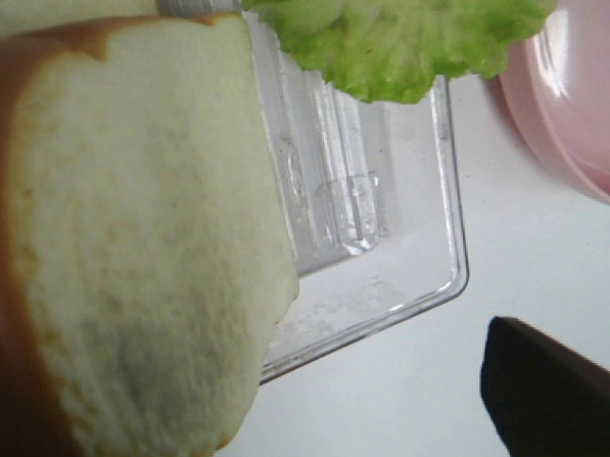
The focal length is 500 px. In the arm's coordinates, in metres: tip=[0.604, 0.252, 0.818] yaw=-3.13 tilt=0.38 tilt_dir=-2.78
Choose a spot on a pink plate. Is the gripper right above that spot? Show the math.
Pink plate: at (556, 77)
Going straight down, the gripper lands at: (201, 253)
Offset right in the image: about 0.174 m
Offset up in the image: about 0.072 m
Image right, in the arm's axes = (cos(yaw), sin(yaw)) = (cos(-3.13), sin(-3.13)) = (-1.000, -0.012)
Image up, in the arm's axes = (-sin(yaw), cos(yaw)) = (0.012, -1.000)
Move = offset right * image right + offset up * image up = 0.174 * (-1.000, -0.012) + 0.072 * (0.012, -1.000) = (-0.173, -0.074) m
Goal = tip + move = (0.604, 0.252) + (-0.173, -0.074) = (0.431, 0.178) m
Distance to move = sqrt((-0.173)^2 + (-0.074)^2) = 0.188 m
Lined up (within 0.02 m)? 0.188 >= 0.02, so no
